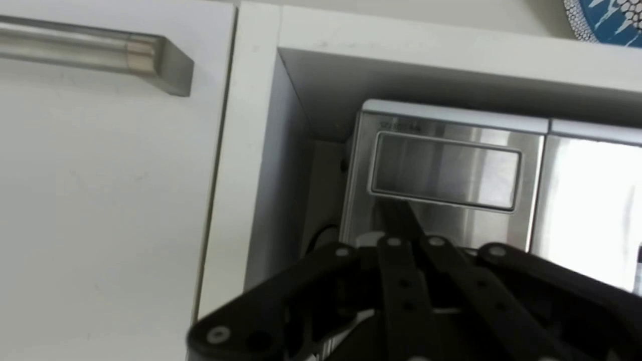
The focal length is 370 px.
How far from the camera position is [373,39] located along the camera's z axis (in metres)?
0.161

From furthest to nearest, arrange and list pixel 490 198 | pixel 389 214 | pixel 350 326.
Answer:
pixel 490 198 > pixel 389 214 > pixel 350 326

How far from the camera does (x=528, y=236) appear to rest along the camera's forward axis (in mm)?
171

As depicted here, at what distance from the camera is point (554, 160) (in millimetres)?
171

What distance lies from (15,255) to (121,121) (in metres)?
0.078

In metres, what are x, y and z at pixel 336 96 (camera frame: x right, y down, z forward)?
(0.008, -0.053, 0.229)

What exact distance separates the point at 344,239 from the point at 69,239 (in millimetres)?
125

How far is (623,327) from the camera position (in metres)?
0.089

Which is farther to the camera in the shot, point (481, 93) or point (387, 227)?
point (481, 93)

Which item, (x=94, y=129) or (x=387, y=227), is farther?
(x=94, y=129)

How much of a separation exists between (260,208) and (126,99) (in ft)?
0.255

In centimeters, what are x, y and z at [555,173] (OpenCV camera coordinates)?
(10.7, -0.4, 17.1)

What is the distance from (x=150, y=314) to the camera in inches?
6.55

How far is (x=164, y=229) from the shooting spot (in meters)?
0.166

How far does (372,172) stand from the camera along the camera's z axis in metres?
0.174

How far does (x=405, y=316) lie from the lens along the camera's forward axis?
0.083 meters

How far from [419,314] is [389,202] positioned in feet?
0.264
